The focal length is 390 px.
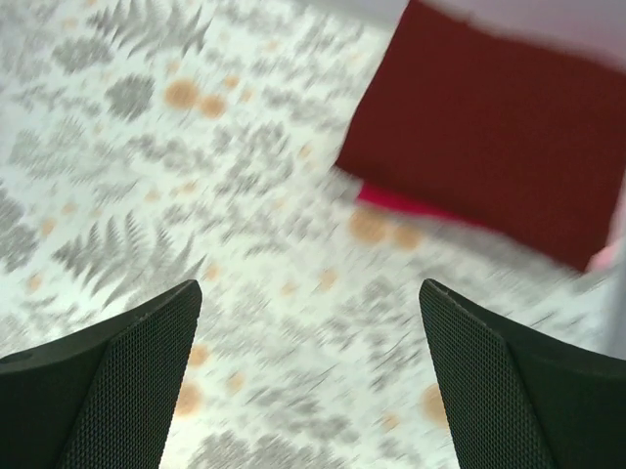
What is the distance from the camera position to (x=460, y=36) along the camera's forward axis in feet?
1.286

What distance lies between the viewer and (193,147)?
423 millimetres

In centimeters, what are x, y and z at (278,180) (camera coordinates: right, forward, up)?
(-3.7, 41.1, 6.3)

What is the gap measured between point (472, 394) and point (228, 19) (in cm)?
51.0

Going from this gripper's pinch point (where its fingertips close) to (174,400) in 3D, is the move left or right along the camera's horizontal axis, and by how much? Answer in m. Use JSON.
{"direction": "left", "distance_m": 0.043}

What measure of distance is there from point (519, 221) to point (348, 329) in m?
0.185

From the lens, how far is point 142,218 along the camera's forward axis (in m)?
0.400

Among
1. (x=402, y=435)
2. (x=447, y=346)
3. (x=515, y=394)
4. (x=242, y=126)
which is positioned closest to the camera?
(x=515, y=394)

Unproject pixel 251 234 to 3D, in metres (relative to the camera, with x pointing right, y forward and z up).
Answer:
(-0.063, 0.394, 0.004)

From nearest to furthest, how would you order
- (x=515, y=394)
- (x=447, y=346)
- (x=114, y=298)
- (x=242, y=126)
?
(x=515, y=394)
(x=447, y=346)
(x=114, y=298)
(x=242, y=126)

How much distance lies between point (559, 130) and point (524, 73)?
6.8 cm

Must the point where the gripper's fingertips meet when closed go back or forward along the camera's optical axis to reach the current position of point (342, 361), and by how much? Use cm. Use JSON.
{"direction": "forward", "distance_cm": 20.9}

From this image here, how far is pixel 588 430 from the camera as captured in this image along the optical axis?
59 mm

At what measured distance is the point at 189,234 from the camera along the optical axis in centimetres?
39.5

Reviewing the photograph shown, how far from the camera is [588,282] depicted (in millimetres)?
378

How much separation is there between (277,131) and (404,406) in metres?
0.310

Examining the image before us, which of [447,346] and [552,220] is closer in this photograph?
[447,346]

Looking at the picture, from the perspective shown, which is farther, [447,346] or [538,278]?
[538,278]

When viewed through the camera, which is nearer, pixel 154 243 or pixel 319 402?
pixel 319 402

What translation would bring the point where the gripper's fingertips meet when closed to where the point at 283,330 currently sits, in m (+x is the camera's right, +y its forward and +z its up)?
(-0.027, 0.218, -0.069)

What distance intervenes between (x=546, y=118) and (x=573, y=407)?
15.28 inches

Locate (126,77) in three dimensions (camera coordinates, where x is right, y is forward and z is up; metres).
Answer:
(-0.220, 0.449, 0.190)

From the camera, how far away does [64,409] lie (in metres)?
0.068

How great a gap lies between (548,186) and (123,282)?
0.418m

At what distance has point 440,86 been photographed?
0.375m

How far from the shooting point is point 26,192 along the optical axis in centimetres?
40.8

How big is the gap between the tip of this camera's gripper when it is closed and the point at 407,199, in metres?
0.229
